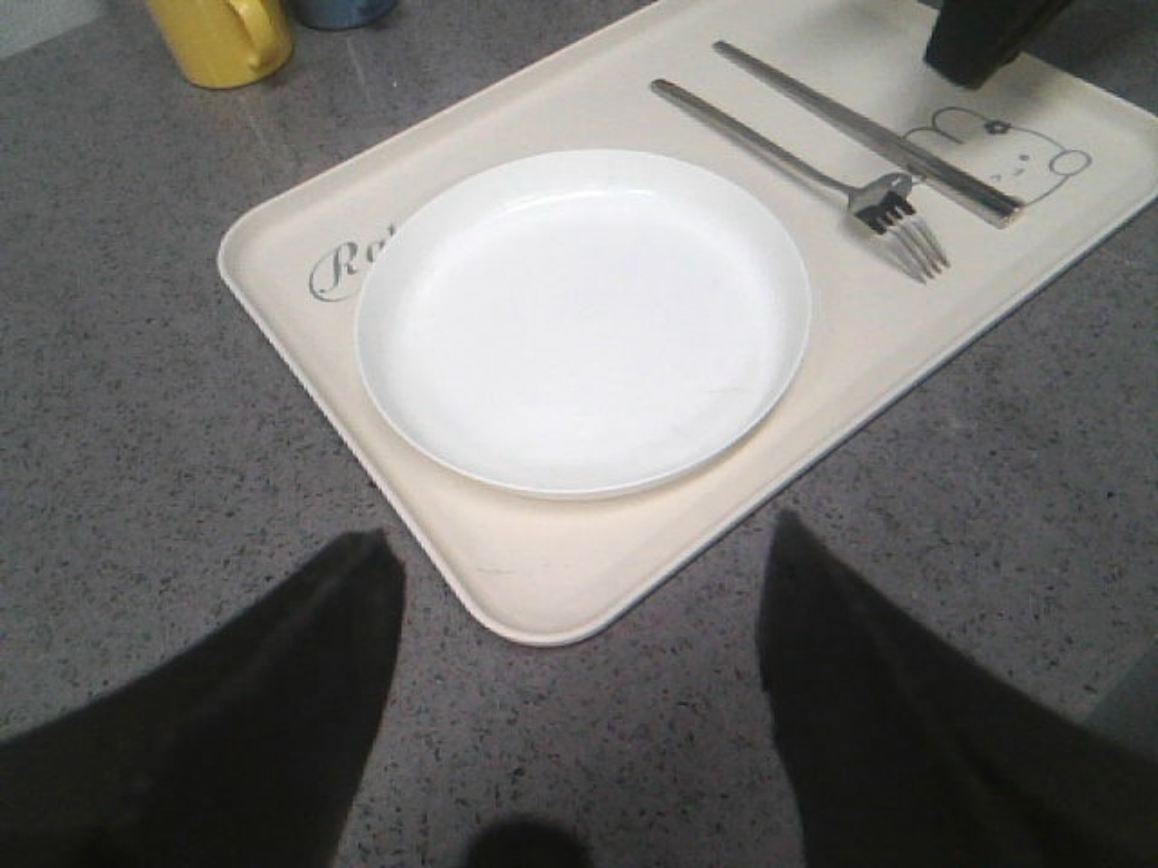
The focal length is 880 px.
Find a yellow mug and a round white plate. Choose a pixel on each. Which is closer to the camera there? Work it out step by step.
Yellow mug: pixel (227, 44), depth ~ 48.7 cm
Round white plate: pixel (585, 317), depth ~ 37.8 cm
Compare the depths: 37.8 < 48.7
Answer: round white plate
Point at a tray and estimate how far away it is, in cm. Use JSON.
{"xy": [545, 570], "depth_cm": 31.2}
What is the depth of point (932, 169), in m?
0.41
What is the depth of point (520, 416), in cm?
35.0
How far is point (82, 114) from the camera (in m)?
0.51
